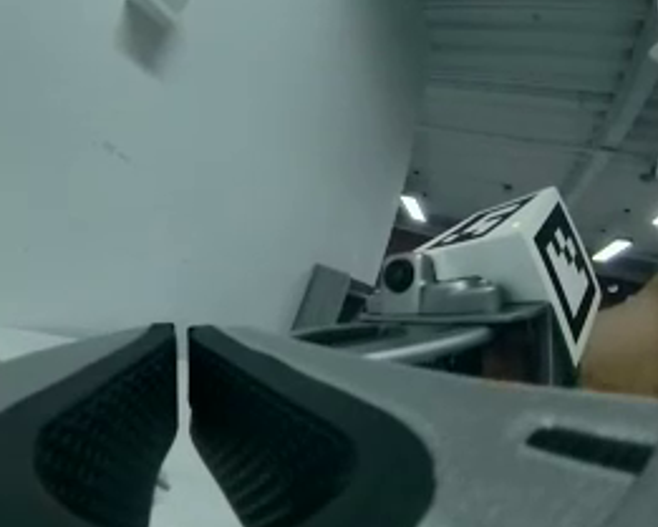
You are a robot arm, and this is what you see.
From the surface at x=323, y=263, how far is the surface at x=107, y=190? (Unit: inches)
It comes to 41.0 inches.
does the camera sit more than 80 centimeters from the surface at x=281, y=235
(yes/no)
yes
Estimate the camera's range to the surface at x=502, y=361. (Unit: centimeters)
The depth is 17.0 centimeters.
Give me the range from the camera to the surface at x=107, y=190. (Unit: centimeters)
I'd say 52.5 centimeters.
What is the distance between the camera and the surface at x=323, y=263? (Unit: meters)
1.508 meters.
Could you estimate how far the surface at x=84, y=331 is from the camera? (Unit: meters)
I'd say 0.577 meters.
